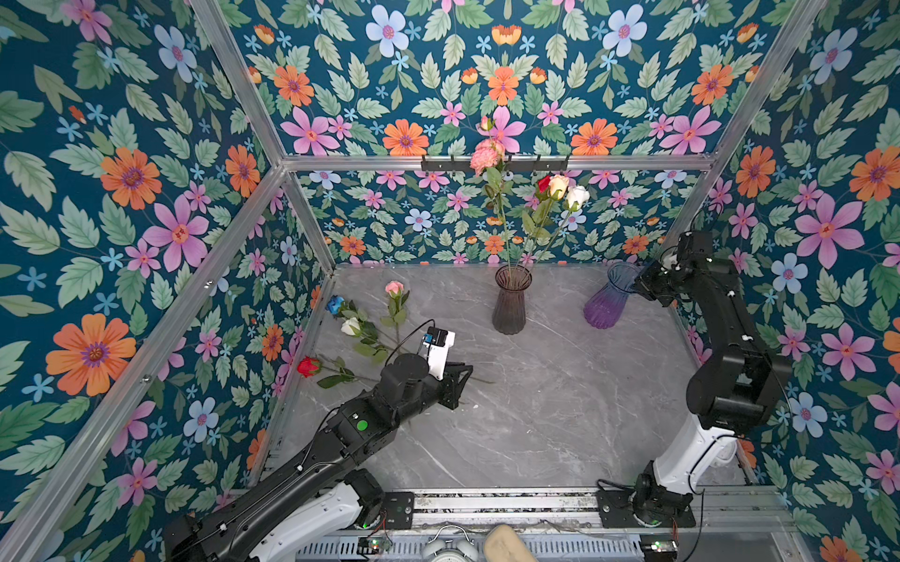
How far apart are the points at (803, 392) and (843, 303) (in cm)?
20.7
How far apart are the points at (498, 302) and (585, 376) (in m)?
0.317
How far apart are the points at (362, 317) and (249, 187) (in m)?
0.442
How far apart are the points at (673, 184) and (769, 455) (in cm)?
74.5
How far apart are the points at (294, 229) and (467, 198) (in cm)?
54.0
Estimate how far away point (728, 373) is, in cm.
49.2
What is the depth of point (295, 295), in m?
1.061
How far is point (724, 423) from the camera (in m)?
0.543
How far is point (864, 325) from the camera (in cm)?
60.6
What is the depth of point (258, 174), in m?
0.882
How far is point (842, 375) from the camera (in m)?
0.645
